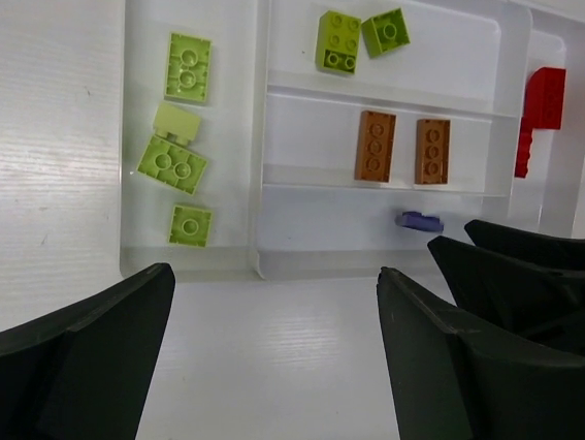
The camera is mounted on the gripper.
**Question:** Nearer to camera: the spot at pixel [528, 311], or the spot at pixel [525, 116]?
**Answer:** The spot at pixel [528, 311].

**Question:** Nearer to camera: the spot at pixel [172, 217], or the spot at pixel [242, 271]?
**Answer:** The spot at pixel [172, 217].

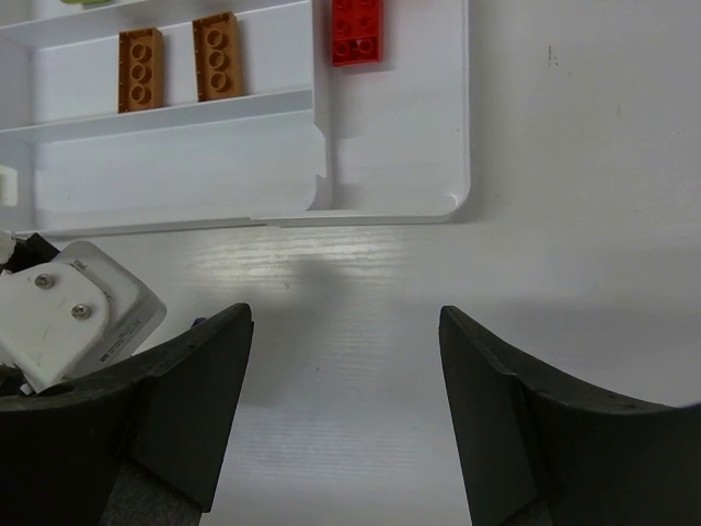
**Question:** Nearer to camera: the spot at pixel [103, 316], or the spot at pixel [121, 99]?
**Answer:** The spot at pixel [103, 316].

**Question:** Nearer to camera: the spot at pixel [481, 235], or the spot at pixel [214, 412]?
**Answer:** The spot at pixel [214, 412].

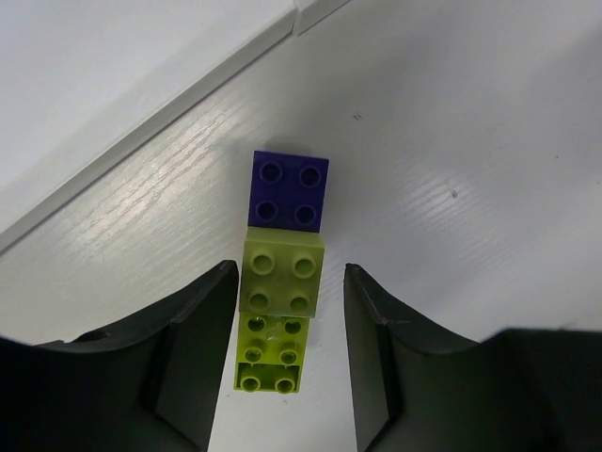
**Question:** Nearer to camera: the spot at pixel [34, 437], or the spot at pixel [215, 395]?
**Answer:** The spot at pixel [34, 437].

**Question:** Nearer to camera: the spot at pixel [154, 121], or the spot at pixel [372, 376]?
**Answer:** The spot at pixel [372, 376].

